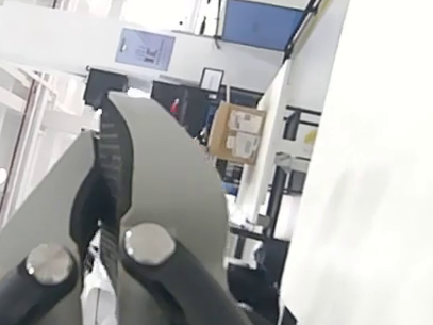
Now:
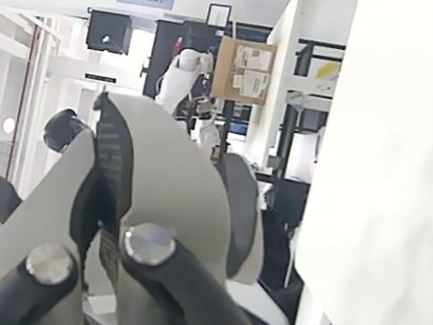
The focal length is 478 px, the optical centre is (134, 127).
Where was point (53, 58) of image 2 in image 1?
[49, 112]
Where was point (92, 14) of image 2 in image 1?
[90, 72]
